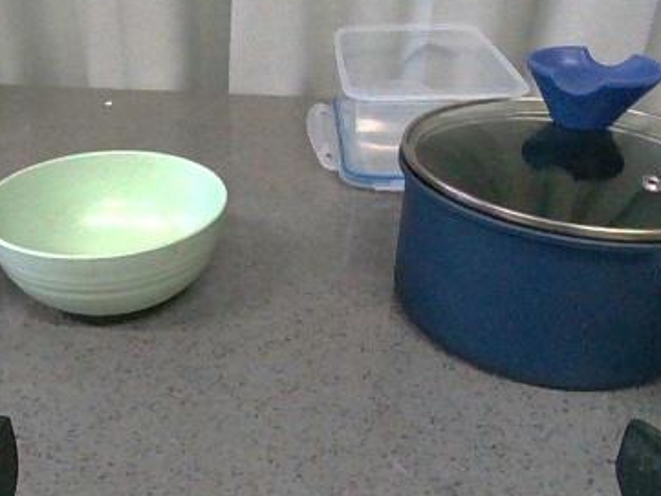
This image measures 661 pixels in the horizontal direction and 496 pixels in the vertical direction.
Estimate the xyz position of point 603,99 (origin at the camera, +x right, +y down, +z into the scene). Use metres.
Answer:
(0.119, -0.065, 0.339)

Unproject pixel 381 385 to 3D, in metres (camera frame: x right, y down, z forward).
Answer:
(0.023, 0.064, 0.345)

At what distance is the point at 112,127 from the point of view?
0.640m

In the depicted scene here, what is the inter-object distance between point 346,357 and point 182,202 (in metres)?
0.147

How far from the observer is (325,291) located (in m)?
0.414

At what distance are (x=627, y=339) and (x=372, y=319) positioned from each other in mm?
122

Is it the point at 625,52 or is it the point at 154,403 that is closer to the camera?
the point at 154,403

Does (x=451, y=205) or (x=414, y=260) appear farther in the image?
(x=414, y=260)

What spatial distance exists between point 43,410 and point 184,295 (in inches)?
4.34

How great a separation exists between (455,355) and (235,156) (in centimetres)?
29.1

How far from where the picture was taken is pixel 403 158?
1.199ft

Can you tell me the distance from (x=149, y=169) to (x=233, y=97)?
11.72 inches

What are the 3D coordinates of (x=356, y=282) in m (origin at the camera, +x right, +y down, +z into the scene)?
(0.014, 0.020, 0.426)

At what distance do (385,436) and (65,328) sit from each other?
17.4cm

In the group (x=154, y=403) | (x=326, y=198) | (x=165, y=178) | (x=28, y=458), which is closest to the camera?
(x=28, y=458)

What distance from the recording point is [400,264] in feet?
1.310

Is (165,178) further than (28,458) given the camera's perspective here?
Yes

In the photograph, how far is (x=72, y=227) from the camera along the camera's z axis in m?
0.423

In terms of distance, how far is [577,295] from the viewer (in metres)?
0.320

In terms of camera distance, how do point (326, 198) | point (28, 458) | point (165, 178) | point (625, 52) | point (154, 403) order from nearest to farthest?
1. point (28, 458)
2. point (154, 403)
3. point (165, 178)
4. point (326, 198)
5. point (625, 52)

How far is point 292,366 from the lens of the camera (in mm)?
352

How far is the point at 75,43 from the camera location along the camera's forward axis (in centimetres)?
72.8

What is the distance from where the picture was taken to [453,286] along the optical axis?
13.78 inches
